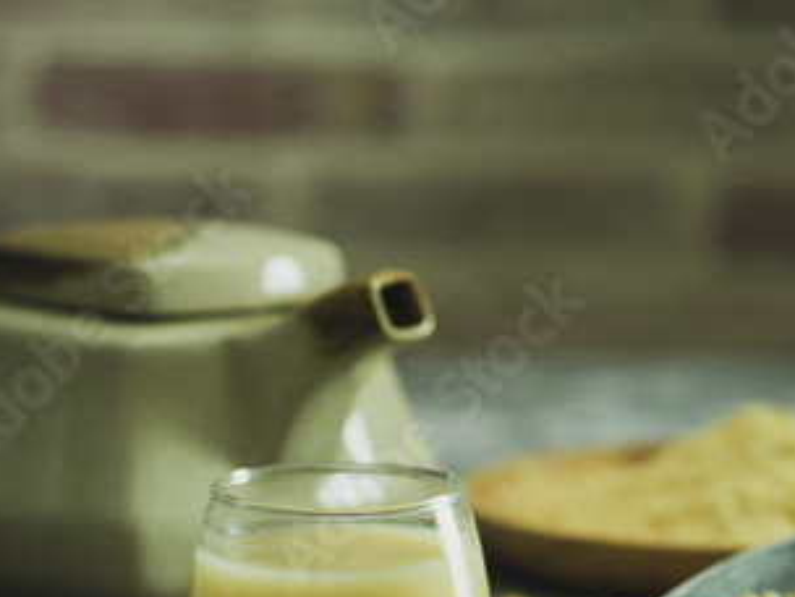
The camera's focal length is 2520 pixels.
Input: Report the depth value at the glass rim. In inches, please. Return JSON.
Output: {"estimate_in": 22.7}
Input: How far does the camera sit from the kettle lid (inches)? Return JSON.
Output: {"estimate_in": 26.2}
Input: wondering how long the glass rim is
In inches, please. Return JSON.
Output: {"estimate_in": 2.4}
